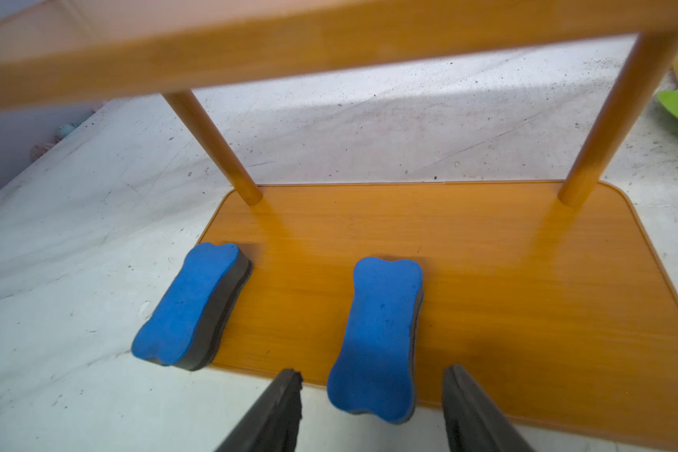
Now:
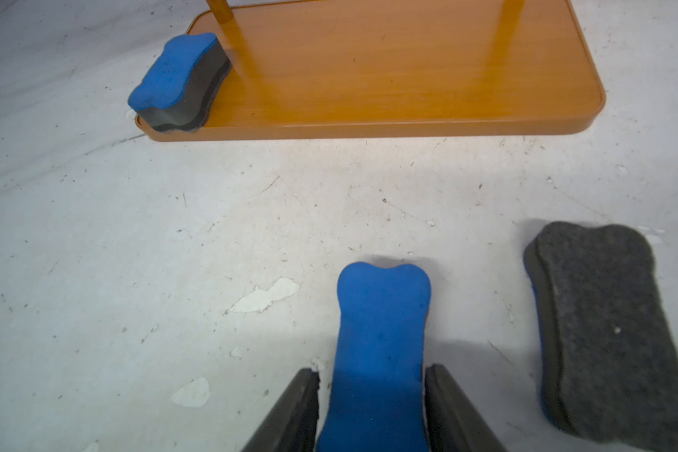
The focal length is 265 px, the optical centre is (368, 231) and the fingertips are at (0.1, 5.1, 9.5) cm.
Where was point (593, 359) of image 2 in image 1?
out of view
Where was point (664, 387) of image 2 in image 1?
out of view
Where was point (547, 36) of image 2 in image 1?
[623, 280]
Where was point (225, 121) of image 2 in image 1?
[236, 358]
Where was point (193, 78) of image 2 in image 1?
[207, 312]
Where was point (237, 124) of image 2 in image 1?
[248, 365]
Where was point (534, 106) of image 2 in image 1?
[629, 408]
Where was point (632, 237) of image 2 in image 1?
out of view
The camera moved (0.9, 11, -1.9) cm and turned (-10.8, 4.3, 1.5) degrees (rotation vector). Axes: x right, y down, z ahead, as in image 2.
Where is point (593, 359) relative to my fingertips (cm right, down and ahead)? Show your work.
Match in image 1: out of view, so can't triangulate
Estimated depth: about 9.0 cm
Right of the camera: about 7.7 cm
Down from the camera: about 4.1 cm
Offset = (right, down, depth) - fingertips = (7.7, 4.1, 9.0) - (0.1, 5.1, 9.5) = (7.6, -1.0, -0.5) cm
If I closed now, would that point be between the fingertips? no
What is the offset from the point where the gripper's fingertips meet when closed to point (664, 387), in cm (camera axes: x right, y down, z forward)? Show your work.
Match in image 1: out of view, so can't triangulate
Estimated depth: about 8.4 cm
Right of the camera: about 9.4 cm
Down from the camera: about 4.6 cm
Offset = (right, down, depth) - fingertips = (9.4, 4.6, 8.4) - (0.1, 5.1, 9.5) = (9.3, -0.5, -1.1) cm
If I closed now, would that point be between the fingertips? no
